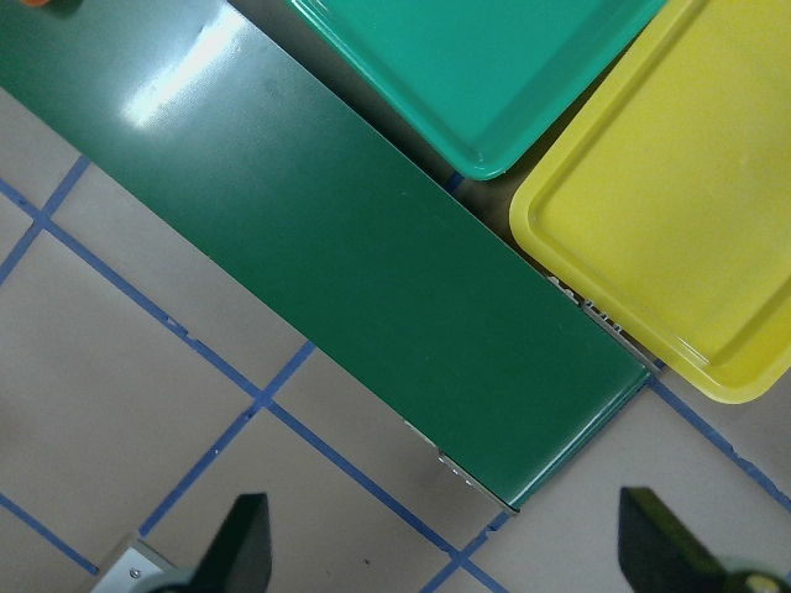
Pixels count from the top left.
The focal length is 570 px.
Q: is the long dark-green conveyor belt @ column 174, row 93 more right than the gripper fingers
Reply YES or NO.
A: NO.
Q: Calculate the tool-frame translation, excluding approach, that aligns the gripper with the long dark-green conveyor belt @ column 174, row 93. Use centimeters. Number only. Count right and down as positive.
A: -17.0, -17.3
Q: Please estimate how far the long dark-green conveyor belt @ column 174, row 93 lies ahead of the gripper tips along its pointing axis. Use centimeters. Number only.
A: 26.4
